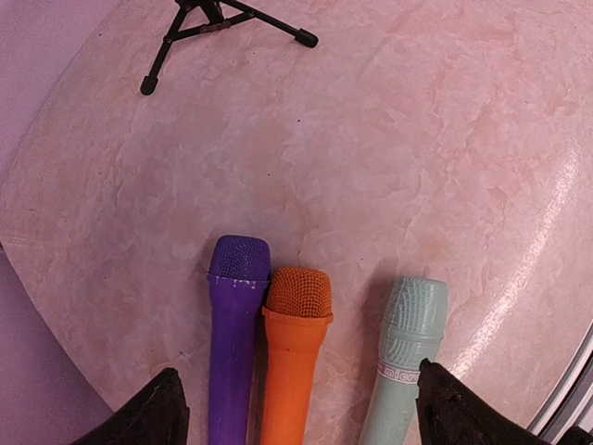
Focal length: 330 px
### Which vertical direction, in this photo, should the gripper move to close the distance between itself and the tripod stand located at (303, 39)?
Up.

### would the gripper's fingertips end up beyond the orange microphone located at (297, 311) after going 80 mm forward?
No.

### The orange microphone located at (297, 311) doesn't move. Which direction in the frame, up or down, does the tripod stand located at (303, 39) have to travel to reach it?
Down.

